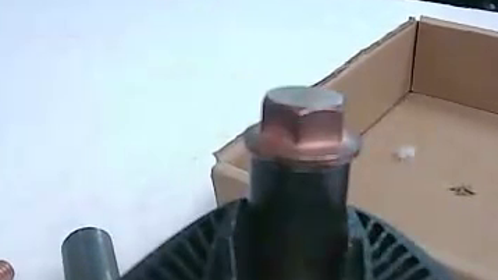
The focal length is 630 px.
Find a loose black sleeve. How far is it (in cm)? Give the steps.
Pixel: (89, 266)
Opposite edges: (64, 275), (117, 268)
Size in the image = sqrt((117 - 64)^2 + (275 - 268)^2) = 53 px
Physical size: about 1.8 cm
Depth = focal length * physical size / size in the image = 630 * 1.8 / 53 = 21.4 cm
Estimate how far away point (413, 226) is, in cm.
24.5
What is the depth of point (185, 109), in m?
0.352
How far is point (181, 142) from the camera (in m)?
0.321
